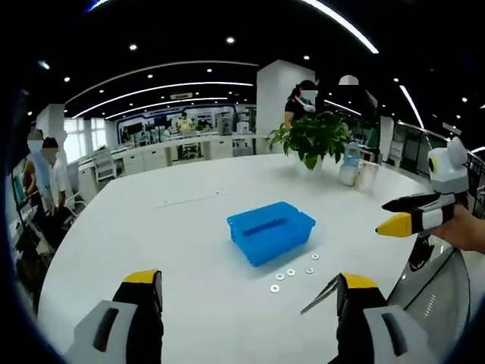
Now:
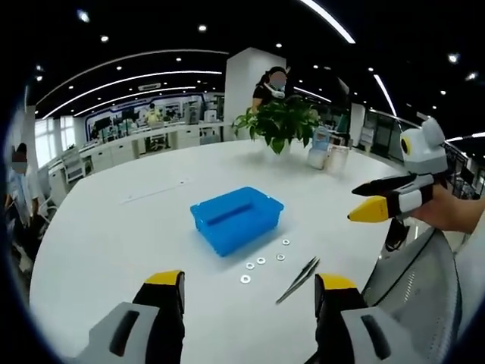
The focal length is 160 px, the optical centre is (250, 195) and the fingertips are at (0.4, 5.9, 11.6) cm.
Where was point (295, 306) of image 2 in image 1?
[318, 317]
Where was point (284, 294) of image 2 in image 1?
[309, 305]
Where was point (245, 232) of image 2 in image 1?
[278, 245]
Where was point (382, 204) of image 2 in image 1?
[407, 220]
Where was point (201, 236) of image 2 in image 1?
[235, 247]
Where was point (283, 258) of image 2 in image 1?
[312, 272]
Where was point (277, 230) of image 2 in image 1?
[308, 244]
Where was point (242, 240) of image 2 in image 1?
[274, 252]
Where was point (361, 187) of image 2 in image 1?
[390, 203]
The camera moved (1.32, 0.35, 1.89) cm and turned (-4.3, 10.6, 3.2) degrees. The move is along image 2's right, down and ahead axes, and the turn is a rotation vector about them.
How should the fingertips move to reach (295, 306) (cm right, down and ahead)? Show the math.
Match in image 1: (318, 317)
Lens distortion: too large to triangulate
Estimated depth: about 19.4 cm
Right of the camera: about 6.7 cm
Down from the camera: about 16.9 cm
Offset = (right, down, depth) - fingertips = (6.7, 16.9, 19.4) - (0.4, 5.9, 11.6) = (6.3, 11.0, 7.8) cm
If I closed now, would that point be between the fingertips? no
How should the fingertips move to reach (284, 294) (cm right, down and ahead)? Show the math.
Match in image 1: (309, 305)
Lens distortion: too large to triangulate
Estimated depth: about 21.5 cm
Right of the camera: about 5.3 cm
Down from the camera: about 15.8 cm
Offset = (right, down, depth) - fingertips = (5.3, 15.8, 21.5) - (0.4, 5.9, 11.6) = (4.9, 9.9, 9.9) cm
If I closed now, would that point be between the fingertips? no
